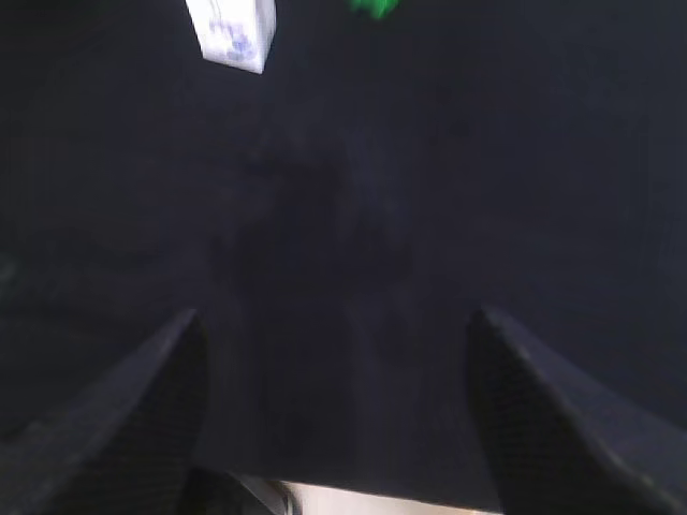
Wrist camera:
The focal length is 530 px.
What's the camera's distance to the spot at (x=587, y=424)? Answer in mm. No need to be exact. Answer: I'd estimate 72 millimeters.
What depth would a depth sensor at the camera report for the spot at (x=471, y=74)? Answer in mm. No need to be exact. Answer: Roughly 457 millimeters from the viewpoint.
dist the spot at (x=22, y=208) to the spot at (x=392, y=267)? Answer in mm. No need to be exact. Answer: I get 290 millimeters.
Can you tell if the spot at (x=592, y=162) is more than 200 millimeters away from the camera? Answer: Yep
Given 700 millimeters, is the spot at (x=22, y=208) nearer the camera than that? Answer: Yep
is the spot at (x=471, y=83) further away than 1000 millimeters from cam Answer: Nope
